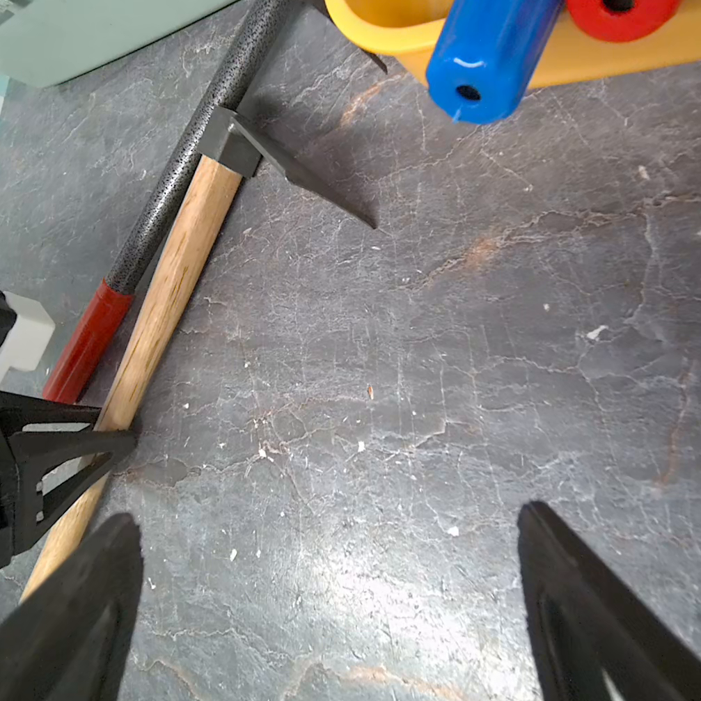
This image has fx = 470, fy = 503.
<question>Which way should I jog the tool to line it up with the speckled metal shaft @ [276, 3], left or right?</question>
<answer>left</answer>
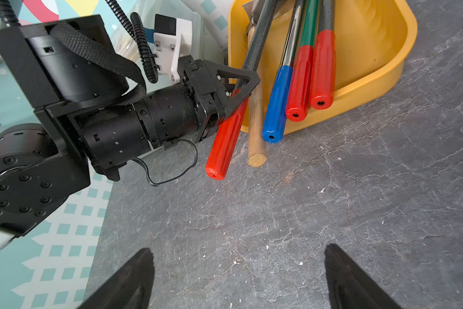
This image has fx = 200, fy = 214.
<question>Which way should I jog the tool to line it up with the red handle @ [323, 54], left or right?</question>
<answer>right</answer>
